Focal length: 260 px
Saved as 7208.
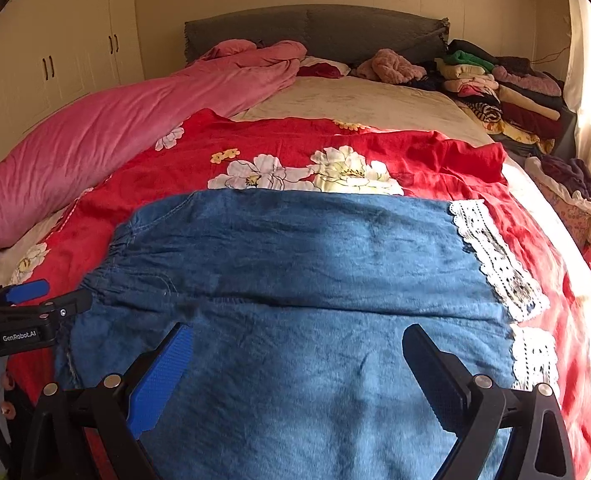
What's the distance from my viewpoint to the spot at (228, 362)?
7.0 inches
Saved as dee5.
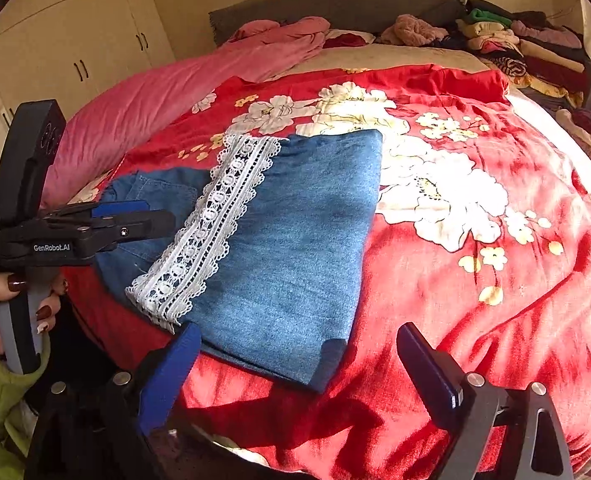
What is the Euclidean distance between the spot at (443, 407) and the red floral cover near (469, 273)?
4.6 inches
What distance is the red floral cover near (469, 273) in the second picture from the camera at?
5.8 inches
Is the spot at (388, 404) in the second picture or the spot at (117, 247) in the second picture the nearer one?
The spot at (388, 404) in the second picture
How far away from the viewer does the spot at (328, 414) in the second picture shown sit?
4.8 inches
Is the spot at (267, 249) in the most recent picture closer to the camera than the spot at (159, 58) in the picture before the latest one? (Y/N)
Y
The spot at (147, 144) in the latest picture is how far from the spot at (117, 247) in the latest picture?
14.6 inches
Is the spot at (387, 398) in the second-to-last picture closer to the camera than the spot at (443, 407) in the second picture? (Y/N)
N
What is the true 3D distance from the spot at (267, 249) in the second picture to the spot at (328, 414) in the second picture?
4.8 inches
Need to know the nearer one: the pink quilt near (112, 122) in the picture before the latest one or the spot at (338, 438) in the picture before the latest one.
The spot at (338, 438) in the picture before the latest one
